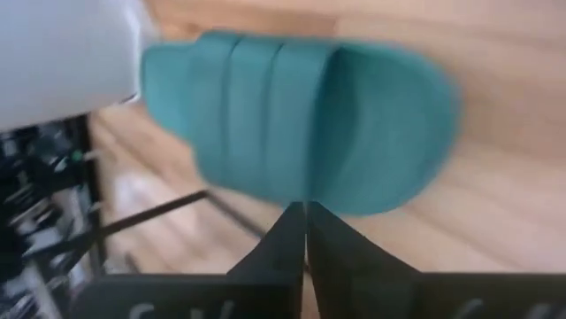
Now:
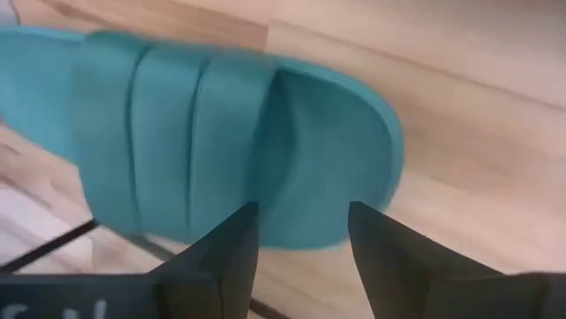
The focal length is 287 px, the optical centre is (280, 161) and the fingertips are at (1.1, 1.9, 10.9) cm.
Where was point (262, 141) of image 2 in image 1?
[327, 114]
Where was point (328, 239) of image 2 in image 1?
[380, 207]
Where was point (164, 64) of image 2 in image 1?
[249, 50]
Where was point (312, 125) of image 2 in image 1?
[372, 99]
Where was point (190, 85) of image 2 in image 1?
[267, 64]
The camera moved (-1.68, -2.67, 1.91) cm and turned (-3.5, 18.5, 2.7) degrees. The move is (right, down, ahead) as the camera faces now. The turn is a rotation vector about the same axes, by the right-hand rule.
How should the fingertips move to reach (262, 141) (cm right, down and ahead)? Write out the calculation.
Same point in image 1: (327, 114)
Lens distortion: small
With the camera's turn undone = (327, 114) rotated by (3.5, -18.5, -2.7) degrees = (231, 96)
Shift in y = 96 - 141 = -45 px
Pixels from centre = 96 - 161 = -65 px
Depth = (focal length * move down - pixels from centre * move ahead) / shift = (287 * (-2.67) - (-65) * 1.91) / (-45) = (-766.29 - (-124.15)) / (-45) = -642.14 / (-45) = 14.3 cm
Right of the camera = (x - centre x) * depth / focal length = (262 - 280) * 14.3 / 287 = -0.9 cm
Down from the camera = (y - centre y) * depth / focal length = (141 - 161) * 14.3 / 287 = -1.0 cm
From the fingertips = (right, down, depth) - fingertips = (-0.9, -1.0, 14.3) - (1.1, 1.9, 10.9) = (-2.0, -2.9, 3.4) cm
Would closing now pinch that exact spot? no
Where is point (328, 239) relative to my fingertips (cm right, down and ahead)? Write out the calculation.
Same point in image 1: (380, 207)
Lens distortion: small
With the camera's turn undone = (380, 207) rotated by (3.5, -18.5, -2.7) degrees = (285, 185)
Shift in y = 185 - 239 = -54 px
Pixels from centre = 185 - 161 = 24 px
Depth = (focal length * move down - pixels from centre * move ahead) / shift = (287 * (-2.67) - 24 * 1.91) / (-54) = (-766.29 - 45.84) / (-54) = -812.13 / (-54) = 15.0 cm
Right of the camera = (x - centre x) * depth / focal length = (328 - 280) * 15.0 / 287 = 2.5 cm
Down from the camera = (y - centre y) * depth / focal length = (239 - 161) * 15.0 / 287 = 4.1 cm
From the fingertips = (right, down, depth) - fingertips = (2.5, 4.1, 15.0) - (1.1, 1.9, 10.9) = (1.4, 2.2, 4.1) cm
Would closing now pinch that exact spot? no
